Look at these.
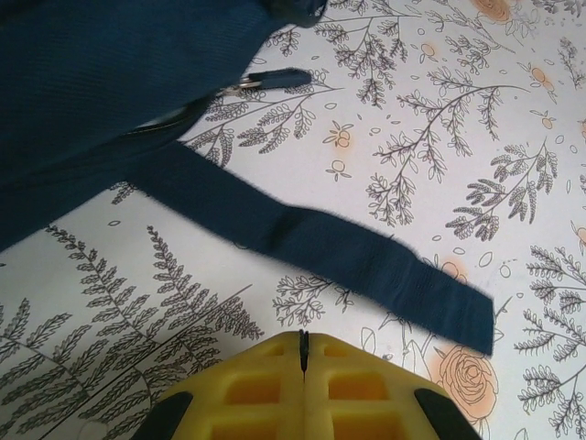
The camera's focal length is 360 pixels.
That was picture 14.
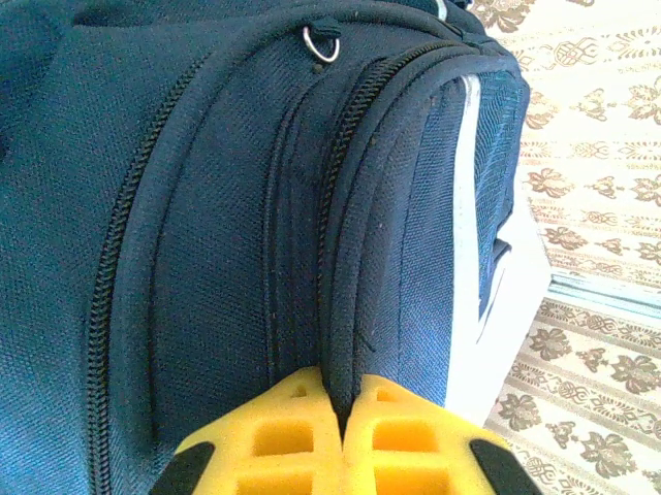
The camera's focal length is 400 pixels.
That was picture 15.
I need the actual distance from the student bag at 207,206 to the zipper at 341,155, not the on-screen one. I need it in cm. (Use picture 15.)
Approximately 3.2 centimeters.

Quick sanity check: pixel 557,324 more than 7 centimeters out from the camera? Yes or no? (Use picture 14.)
Yes.

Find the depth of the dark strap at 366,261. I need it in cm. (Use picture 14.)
Approximately 13.2 centimeters.

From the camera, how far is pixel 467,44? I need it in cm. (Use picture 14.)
Approximately 21.9 centimeters.

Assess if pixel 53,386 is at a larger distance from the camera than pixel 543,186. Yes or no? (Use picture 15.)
No.

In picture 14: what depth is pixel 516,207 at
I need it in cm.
Approximately 17.9 centimeters.

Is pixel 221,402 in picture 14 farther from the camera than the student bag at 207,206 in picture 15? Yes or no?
No.

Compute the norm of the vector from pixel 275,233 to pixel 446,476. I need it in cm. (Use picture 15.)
Approximately 5.7 centimeters.

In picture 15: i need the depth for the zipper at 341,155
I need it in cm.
Approximately 8.5 centimeters.

